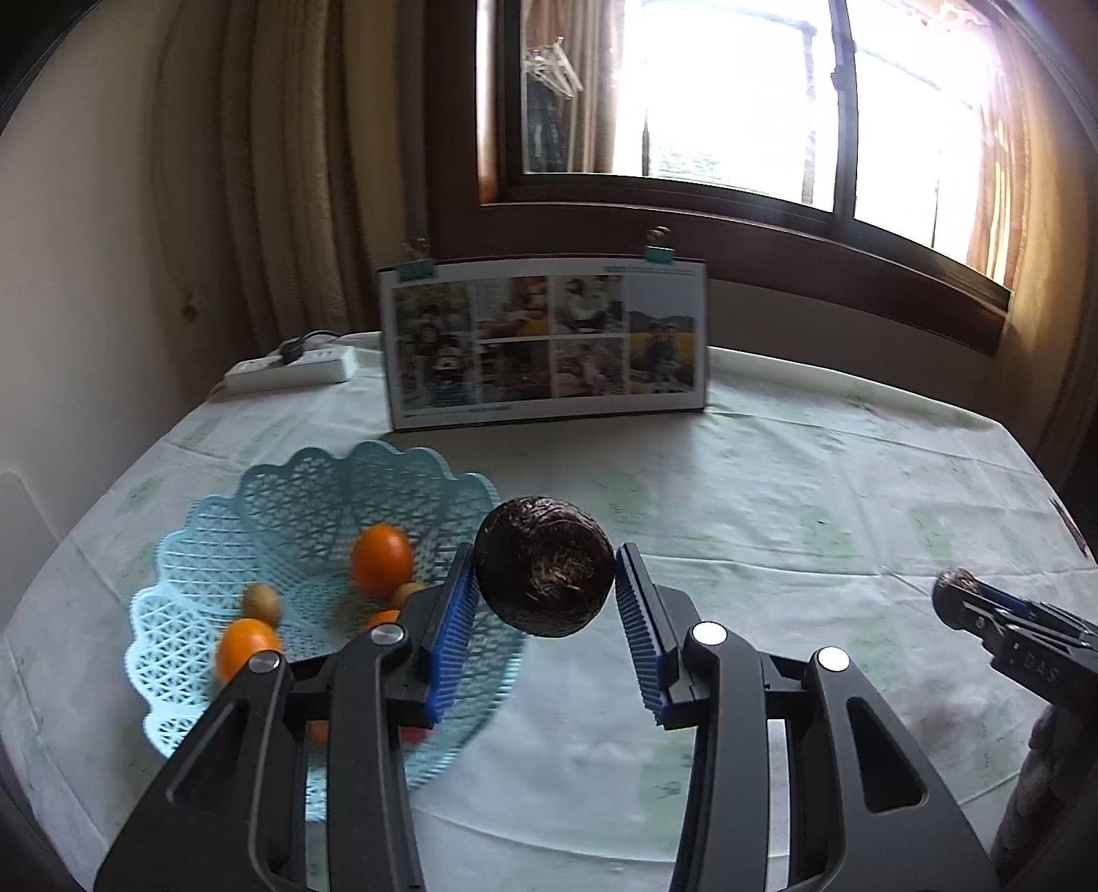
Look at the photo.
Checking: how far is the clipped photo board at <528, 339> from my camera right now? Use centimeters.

34.9 cm

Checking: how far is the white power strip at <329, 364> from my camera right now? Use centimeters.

43.7 cm

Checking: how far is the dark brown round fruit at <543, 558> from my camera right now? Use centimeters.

10.6 cm

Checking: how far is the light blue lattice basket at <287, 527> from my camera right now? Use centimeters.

23.0 cm

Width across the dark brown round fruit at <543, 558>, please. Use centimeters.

3.9 cm

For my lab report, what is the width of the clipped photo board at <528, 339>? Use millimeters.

139 mm

